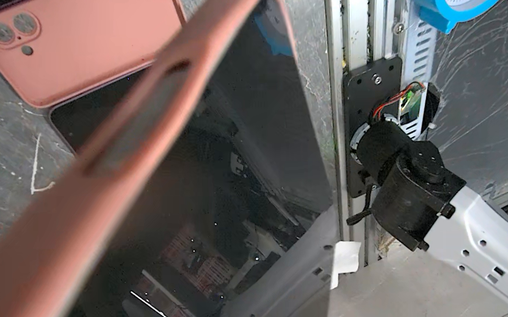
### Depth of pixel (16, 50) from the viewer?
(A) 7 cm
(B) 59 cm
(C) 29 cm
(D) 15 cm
(C)

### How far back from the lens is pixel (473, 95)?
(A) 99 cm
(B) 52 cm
(B)

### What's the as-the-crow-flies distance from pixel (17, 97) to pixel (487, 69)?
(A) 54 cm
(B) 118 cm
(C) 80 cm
(A)

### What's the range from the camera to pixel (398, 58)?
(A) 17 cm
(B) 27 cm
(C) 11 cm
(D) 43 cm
(D)

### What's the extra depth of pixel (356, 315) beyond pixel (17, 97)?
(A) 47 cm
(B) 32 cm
(B)

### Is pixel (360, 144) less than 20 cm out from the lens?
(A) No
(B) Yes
(A)

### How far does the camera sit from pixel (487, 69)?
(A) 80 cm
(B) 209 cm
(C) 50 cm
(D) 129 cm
(C)

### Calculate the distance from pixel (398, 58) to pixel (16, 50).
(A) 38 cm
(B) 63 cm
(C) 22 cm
(A)

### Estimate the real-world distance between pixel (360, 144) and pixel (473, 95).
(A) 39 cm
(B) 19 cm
(B)

